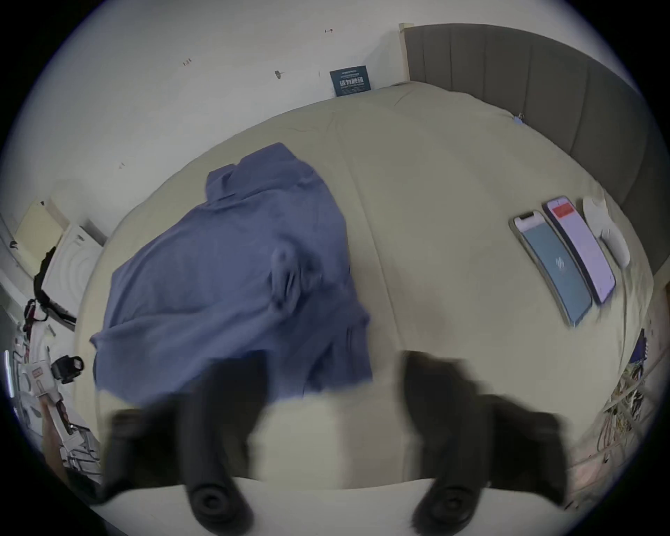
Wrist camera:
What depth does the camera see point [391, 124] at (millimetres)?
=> Roughly 332 millimetres
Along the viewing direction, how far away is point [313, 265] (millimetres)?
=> Roughly 217 millimetres
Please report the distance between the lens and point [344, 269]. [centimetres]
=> Roughly 19.5 centimetres
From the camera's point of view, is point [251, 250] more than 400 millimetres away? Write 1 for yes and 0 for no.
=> 0
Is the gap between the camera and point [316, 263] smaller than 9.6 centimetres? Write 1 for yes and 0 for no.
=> 0
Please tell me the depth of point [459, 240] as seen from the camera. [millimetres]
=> Roughly 177 millimetres
